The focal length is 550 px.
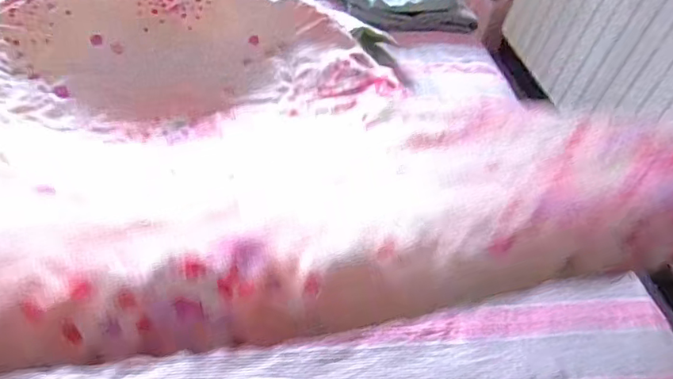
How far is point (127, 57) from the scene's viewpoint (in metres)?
0.863

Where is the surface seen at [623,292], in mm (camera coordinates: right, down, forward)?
(539, 198, 1065)

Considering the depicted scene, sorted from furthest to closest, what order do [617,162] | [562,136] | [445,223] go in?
[562,136]
[617,162]
[445,223]

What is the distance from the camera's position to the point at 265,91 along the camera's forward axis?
859 millimetres

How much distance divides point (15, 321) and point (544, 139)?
35.9 centimetres

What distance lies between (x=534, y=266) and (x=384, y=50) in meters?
1.315

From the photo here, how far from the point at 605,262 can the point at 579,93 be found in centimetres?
215.2

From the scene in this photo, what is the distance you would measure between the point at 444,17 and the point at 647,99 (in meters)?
0.785

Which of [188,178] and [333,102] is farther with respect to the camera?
[333,102]

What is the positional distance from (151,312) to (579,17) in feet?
7.628

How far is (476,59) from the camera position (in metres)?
1.586

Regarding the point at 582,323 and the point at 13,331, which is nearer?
the point at 13,331

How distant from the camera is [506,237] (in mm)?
287

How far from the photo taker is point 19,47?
824mm

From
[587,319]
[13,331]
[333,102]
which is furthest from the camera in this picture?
[587,319]

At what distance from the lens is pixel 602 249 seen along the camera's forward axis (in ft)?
0.919

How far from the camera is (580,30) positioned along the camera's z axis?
2.210 metres

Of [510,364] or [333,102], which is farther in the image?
[510,364]

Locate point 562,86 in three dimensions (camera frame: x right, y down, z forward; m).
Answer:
(0.905, -0.409, 2.309)

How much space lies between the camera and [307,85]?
2.832ft

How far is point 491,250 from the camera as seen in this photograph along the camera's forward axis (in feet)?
0.939

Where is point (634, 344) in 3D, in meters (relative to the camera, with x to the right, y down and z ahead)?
(0.514, 0.270, 0.974)

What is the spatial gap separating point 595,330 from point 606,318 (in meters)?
0.040
